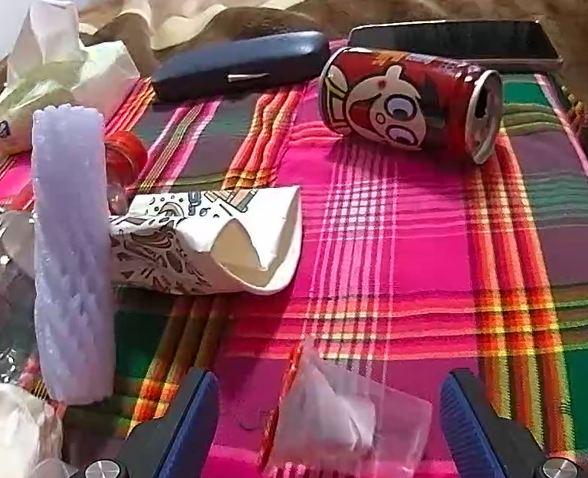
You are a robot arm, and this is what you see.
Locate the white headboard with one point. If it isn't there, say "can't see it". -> can't see it
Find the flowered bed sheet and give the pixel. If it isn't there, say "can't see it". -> can't see it
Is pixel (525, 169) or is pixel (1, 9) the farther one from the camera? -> Pixel (1, 9).
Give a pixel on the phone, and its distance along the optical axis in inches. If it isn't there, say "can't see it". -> (451, 41), 12 in
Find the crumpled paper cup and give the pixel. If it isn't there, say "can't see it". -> (213, 252)
